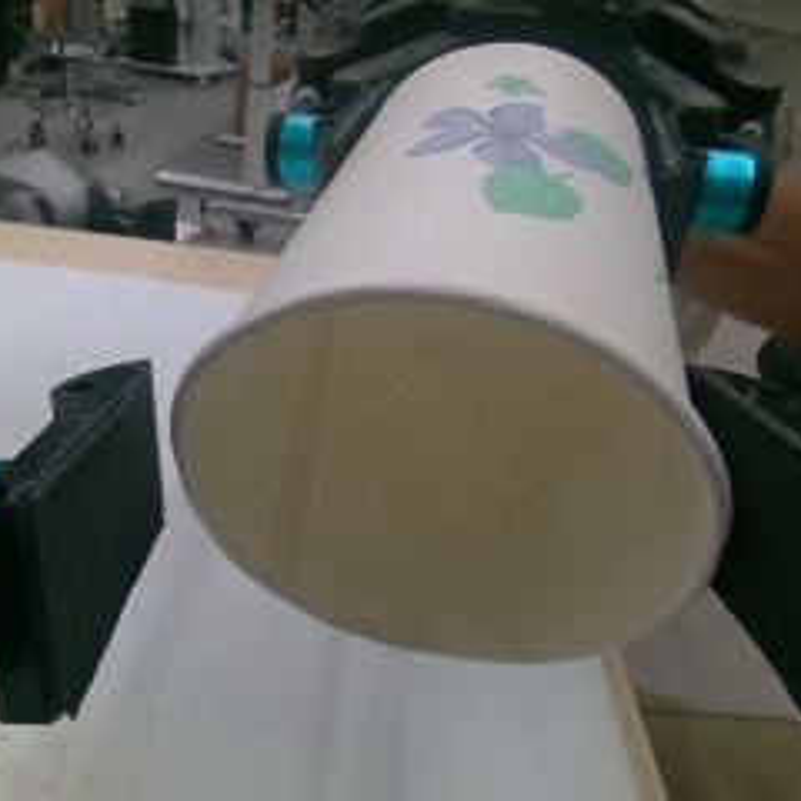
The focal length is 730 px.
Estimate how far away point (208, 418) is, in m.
0.09
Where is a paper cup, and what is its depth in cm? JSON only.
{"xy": [452, 468], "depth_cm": 8.7}
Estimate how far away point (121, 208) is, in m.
1.98
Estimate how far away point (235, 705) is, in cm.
21.7
